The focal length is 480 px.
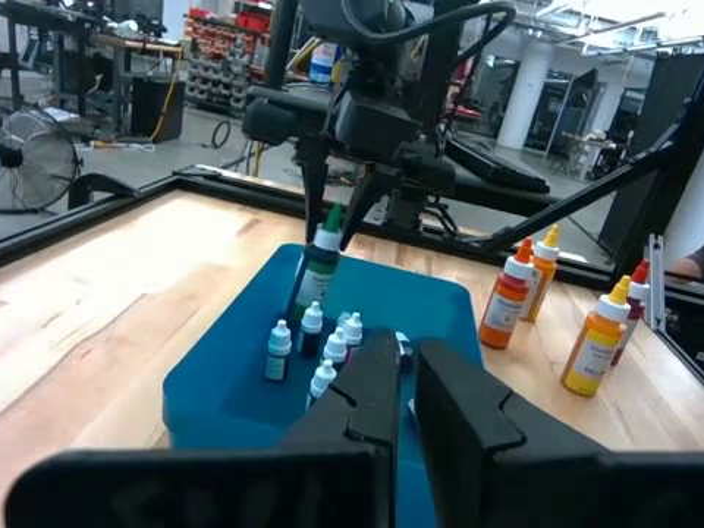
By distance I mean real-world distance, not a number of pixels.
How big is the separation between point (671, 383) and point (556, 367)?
138 mm

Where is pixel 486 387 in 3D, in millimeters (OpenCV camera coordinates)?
(22, 20, 76)

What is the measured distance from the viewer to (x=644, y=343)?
59.8cm

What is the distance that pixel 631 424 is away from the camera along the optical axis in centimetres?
42.4

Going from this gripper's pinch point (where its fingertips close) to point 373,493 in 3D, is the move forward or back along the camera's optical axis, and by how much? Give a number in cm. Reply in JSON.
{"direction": "back", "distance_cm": 7.3}

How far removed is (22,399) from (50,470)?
13.40 inches

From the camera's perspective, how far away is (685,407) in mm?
470

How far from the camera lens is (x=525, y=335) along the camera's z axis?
556 millimetres

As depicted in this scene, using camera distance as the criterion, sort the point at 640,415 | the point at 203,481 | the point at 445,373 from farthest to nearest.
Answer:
the point at 640,415 > the point at 445,373 > the point at 203,481

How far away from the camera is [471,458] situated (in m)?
0.065

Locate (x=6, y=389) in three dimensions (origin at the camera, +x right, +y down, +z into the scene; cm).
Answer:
(-22.4, 8.1, 31.2)

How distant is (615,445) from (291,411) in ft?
0.906

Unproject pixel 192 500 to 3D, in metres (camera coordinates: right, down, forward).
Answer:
(-0.012, 0.018, 0.035)

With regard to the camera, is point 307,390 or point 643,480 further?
point 307,390

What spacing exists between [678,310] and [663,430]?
793 mm

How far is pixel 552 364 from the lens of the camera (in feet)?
1.655

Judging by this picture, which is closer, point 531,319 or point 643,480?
point 643,480

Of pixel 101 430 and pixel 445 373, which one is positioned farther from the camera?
pixel 101 430

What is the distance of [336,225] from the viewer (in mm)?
393

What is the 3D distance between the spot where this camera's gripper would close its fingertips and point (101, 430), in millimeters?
269

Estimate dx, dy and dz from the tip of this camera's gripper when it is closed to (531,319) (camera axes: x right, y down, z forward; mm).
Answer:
(216, 50, 489)

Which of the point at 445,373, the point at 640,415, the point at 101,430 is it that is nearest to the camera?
the point at 445,373

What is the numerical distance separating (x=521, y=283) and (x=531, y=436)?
1.583 ft

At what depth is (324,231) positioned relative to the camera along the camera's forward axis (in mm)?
394

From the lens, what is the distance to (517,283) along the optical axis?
51.4 cm

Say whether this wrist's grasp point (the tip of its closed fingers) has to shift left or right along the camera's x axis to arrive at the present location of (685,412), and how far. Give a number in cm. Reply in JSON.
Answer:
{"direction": "right", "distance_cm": 32.2}

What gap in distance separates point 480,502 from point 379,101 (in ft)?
1.051
